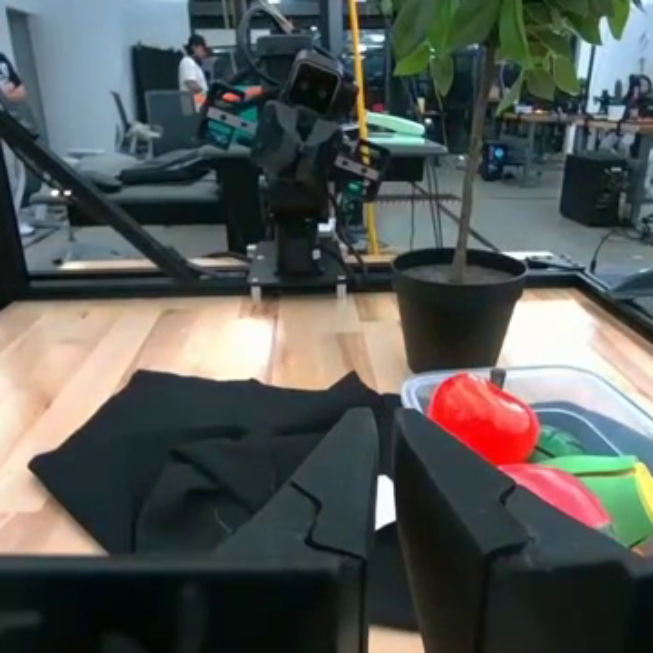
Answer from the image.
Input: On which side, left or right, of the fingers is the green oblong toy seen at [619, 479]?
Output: right
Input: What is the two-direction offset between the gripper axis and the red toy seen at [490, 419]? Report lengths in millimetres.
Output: 63 millimetres right; 81 millimetres down
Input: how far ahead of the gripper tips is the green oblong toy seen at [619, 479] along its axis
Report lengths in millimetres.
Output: 127 millimetres
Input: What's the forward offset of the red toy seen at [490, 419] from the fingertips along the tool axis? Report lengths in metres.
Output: 0.151 metres
